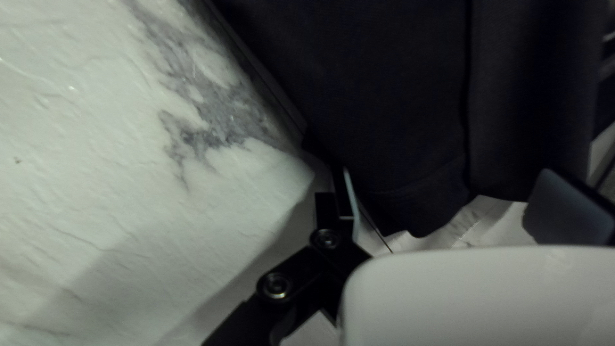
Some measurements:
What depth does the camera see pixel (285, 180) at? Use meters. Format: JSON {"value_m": 0.156}
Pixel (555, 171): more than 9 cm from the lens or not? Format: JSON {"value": true}
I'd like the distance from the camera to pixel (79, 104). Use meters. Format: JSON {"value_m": 0.120}
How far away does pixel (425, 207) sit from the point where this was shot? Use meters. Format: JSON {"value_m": 0.148}
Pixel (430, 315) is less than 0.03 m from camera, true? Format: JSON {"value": false}
